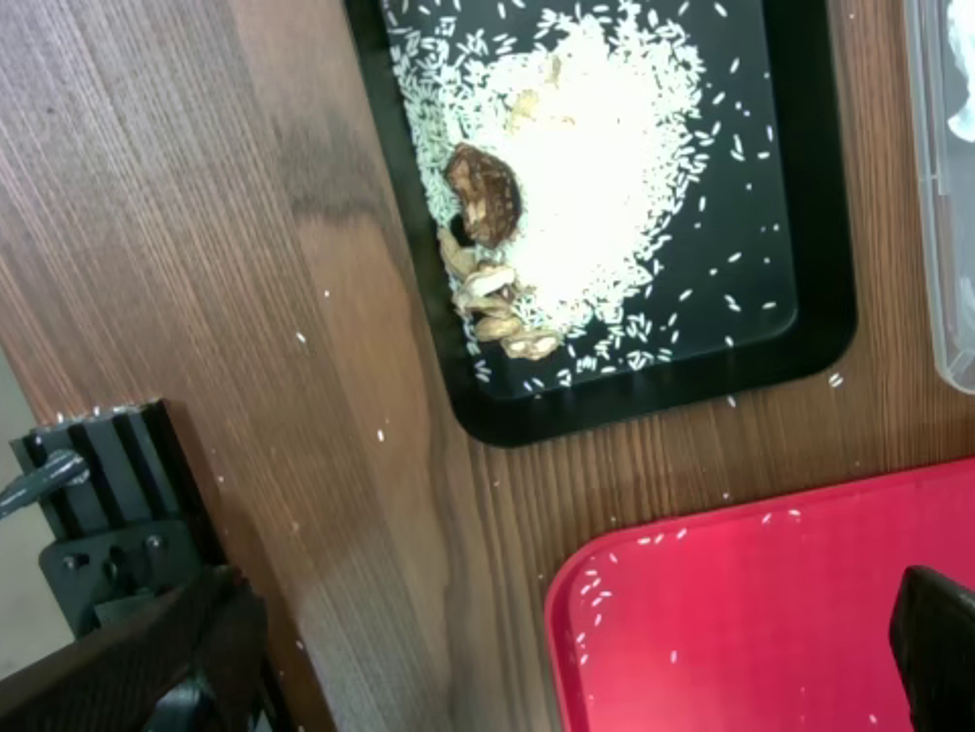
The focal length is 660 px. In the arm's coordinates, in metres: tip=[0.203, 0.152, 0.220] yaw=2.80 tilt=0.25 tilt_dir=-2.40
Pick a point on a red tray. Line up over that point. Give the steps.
Red tray: at (720, 611)
Going straight down, the gripper lands at: (520, 326)
Gap right in the image ≈ 0.113 m
Gap up in the image ≈ -0.169 m
Image right, in the arm's axes = (cos(yaw), sin(yaw)) = (cos(2.80), sin(2.80)) = (-0.942, 0.335)
Image up, in the arm's axes = (-sin(yaw), cos(yaw)) = (-0.335, -0.942)
Move = gap right × image right + gap up × image up = 0.113 × (-0.942, 0.335) + (-0.169) × (-0.335, -0.942) = (-0.050, 0.197) m
New position = tip + move = (0.203, 0.152) + (-0.050, 0.197) = (0.153, 0.349) m
Length of the move = √((-0.050)² + 0.197²) = 0.203 m
Lined up already (within 0.02 m)? 0.203 ≥ 0.02, so no
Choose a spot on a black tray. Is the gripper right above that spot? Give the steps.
Black tray: at (791, 338)
Going straight down, the gripper lands at: (520, 326)
Gap right in the image ≈ 0.139 m
Gap up in the image ≈ -0.008 m
Image right, in the arm's axes = (cos(yaw), sin(yaw)) = (cos(2.80), sin(2.80)) = (-0.942, 0.335)
Image up, in the arm's axes = (-sin(yaw), cos(yaw)) = (-0.335, -0.942)
Move = gap right × image right + gap up × image up = 0.139 × (-0.942, 0.335) + (-0.008) × (-0.335, -0.942) = (-0.128, 0.054) m
New position = tip + move = (0.203, 0.152) + (-0.128, 0.054) = (0.075, 0.206) m
Length of the move = √((-0.128)² + 0.054²) = 0.139 m
Lined up (within 0.02 m)? 0.139 ≥ 0.02, so no
